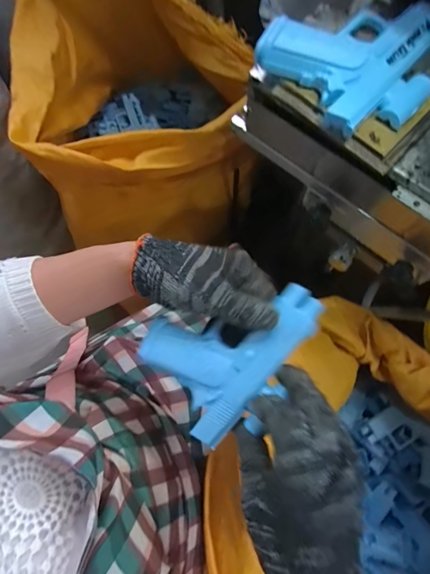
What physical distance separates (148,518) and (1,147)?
764 millimetres

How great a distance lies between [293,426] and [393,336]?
1.083ft

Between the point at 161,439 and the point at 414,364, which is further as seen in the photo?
the point at 414,364

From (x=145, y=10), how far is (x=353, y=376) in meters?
0.850

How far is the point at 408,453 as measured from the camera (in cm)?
55.1

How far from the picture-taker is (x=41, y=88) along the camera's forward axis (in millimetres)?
523

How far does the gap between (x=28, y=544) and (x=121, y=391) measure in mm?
221

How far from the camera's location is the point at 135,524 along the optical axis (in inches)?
10.63

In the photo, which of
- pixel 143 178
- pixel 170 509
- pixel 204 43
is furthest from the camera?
pixel 204 43

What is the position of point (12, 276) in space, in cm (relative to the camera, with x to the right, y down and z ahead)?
(-16.7, -0.9, 27.2)

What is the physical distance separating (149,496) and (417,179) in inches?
14.73

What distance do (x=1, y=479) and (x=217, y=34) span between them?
693 millimetres

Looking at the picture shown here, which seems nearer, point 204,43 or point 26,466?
point 26,466

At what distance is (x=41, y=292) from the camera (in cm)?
27.7

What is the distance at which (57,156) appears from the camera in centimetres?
46.6

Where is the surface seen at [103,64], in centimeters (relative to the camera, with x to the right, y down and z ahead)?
(-26.2, -52.3, 75.9)

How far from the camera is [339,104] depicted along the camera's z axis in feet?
0.749

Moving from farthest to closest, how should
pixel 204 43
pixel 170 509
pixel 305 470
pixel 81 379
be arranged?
pixel 204 43, pixel 81 379, pixel 170 509, pixel 305 470

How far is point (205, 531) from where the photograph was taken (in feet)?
1.188

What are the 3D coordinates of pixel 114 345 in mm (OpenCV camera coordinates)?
(-138, 80, 450)

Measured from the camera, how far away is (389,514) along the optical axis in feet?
1.749

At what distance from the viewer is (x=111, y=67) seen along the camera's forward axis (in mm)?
772

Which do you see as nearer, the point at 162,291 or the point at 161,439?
the point at 162,291
